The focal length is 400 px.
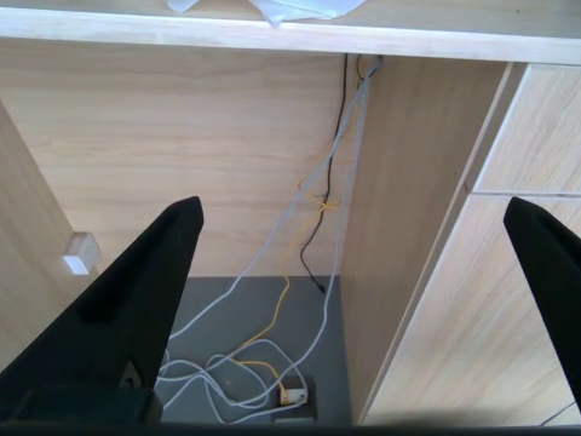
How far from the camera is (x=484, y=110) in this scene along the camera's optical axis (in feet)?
1.12

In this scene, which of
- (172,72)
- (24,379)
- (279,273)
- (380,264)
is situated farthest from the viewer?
(279,273)

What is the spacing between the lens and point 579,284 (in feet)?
0.29

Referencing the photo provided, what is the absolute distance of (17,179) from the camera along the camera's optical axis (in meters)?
0.87

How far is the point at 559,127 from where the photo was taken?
33.2cm

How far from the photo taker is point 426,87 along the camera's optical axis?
473 millimetres

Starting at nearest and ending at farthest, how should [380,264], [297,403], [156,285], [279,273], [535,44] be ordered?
1. [156,285]
2. [535,44]
3. [380,264]
4. [297,403]
5. [279,273]

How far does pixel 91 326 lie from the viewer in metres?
0.08

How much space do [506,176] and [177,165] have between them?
728 mm

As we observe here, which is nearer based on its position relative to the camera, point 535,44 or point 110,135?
point 535,44

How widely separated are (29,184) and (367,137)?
0.72m

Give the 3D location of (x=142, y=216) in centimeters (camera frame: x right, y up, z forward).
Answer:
(-37.7, 0.2, 105.6)

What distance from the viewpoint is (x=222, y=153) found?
90.2 cm

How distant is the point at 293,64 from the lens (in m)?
0.75

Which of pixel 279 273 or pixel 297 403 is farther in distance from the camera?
pixel 279 273

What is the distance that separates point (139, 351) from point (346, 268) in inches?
38.21

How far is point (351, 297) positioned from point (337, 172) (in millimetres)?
301

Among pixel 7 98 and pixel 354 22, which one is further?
pixel 7 98

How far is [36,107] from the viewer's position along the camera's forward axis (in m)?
0.84

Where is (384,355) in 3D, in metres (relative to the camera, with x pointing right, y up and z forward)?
(0.154, -0.230, 0.653)

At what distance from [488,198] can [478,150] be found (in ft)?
0.16

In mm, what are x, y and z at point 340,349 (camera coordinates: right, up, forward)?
(133, -356, 1066)

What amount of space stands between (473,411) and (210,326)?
27.12 inches
